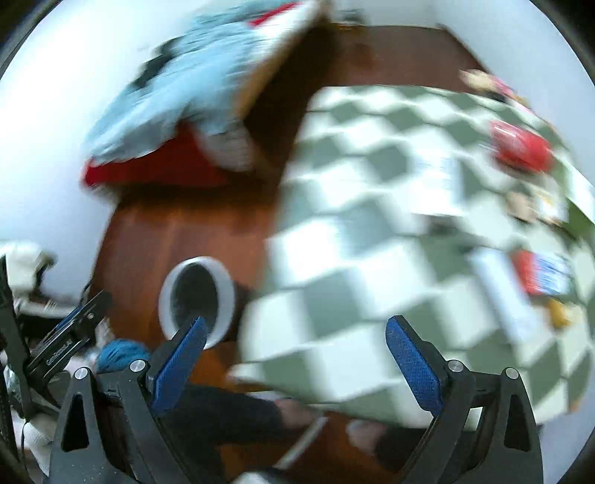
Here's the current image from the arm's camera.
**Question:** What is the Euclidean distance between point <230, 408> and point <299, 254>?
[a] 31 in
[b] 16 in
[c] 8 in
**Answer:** [b] 16 in

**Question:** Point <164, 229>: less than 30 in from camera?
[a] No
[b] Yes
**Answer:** [a] No

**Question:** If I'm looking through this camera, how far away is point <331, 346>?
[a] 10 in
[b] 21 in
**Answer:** [a] 10 in

